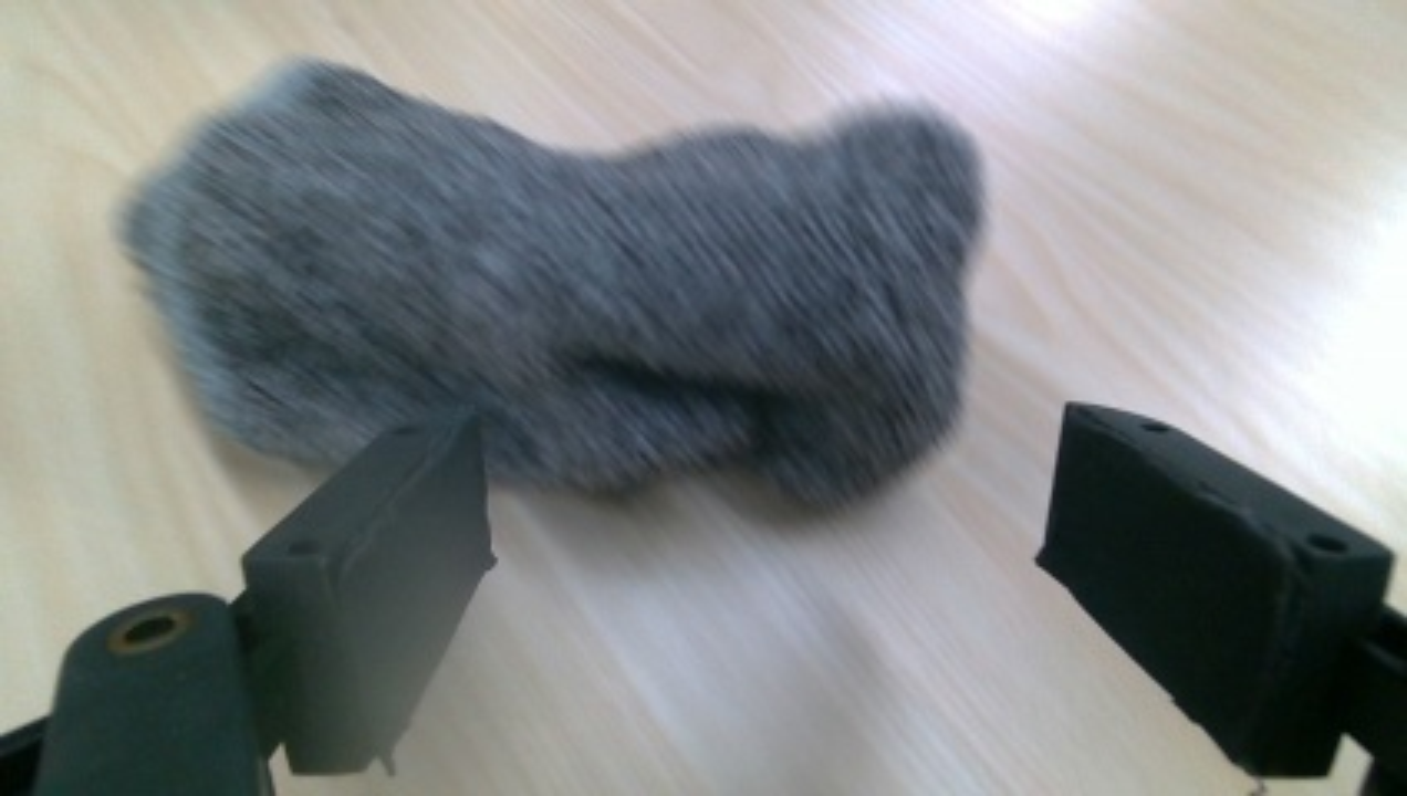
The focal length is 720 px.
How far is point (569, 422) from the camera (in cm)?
14.4
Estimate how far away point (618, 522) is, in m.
0.15
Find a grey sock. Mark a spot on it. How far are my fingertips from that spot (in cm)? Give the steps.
Where the fingertips would meet: pixel (758, 452), depth ≈ 11.2 cm
Grey sock: pixel (681, 300), depth ≈ 12.6 cm
Forward = object depth − fingertip depth = 12.6 − 11.2 = 1.4 cm
Right of the fingertips ≈ -1.2 cm
Down from the fingertips ≈ -2.6 cm
Straight-line distance = √(forward² + right² + down²) = √(1.4² + (-1.2)² + (-2.6)²) = 3.2 cm
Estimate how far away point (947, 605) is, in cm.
15.0
